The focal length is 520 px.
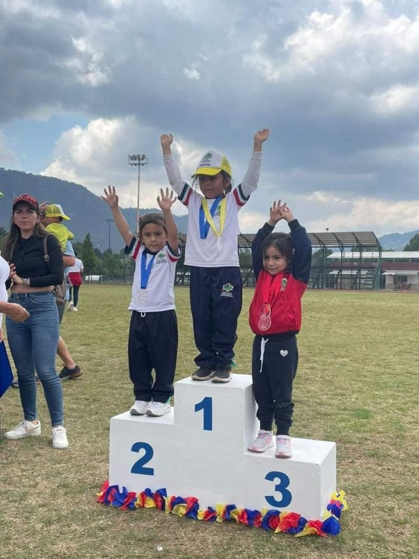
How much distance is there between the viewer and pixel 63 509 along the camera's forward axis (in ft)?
10.3

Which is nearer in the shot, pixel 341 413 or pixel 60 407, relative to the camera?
pixel 60 407

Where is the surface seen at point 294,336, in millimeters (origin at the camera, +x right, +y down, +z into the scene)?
(543, 363, 3311)

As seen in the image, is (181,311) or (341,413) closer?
(341,413)

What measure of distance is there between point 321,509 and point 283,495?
0.22 meters

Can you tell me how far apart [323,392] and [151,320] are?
330 centimetres

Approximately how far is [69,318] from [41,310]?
32.0 feet

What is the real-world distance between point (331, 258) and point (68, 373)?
5212 cm

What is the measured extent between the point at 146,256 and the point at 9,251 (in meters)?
1.36

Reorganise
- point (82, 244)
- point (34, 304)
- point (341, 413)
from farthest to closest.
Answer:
1. point (82, 244)
2. point (341, 413)
3. point (34, 304)

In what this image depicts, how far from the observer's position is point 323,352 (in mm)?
9070

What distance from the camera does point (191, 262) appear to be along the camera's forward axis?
11.8ft

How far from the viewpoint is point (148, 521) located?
3.06m

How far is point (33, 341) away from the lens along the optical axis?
4238mm

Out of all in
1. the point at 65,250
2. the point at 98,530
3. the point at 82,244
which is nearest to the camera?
the point at 98,530

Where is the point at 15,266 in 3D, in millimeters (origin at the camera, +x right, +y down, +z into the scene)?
(-1602, -105, 4258)

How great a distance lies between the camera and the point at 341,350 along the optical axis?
30.7 feet

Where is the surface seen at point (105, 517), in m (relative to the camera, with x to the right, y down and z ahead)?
(-0.62, 1.42, 3.09)

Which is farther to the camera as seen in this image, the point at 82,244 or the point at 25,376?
the point at 82,244

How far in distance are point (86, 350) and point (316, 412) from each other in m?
4.97

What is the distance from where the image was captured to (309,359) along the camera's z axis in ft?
27.5

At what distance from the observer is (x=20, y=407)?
17.7 ft

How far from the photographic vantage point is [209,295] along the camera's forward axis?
3570 mm
